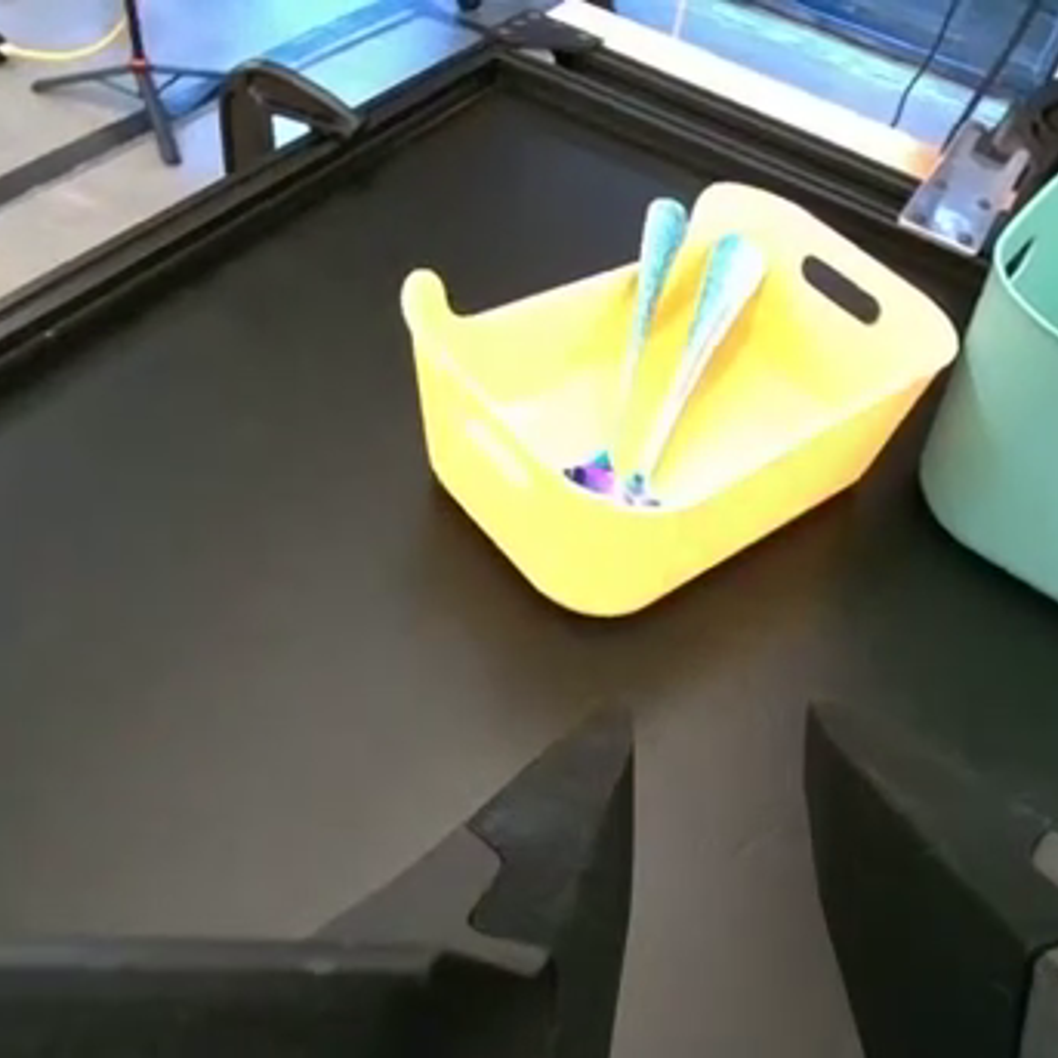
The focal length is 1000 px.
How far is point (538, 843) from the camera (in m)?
0.071
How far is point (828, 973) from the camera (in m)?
0.292
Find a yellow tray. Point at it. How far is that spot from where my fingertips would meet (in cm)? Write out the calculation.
Where the fingertips would meet: at (715, 739), depth ≈ 11.0 cm
Yellow tray: at (522, 464), depth ≈ 31.7 cm
Ahead = object depth - fingertip depth = 31.7 - 11.0 = 20.7 cm
Right of the fingertips ≈ -4.2 cm
Down from the fingertips ≈ -5.1 cm
Straight-line distance = √(ahead² + right² + down²) = √(20.7² + (-4.2)² + (-5.1)²) = 21.7 cm
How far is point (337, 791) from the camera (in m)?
0.302
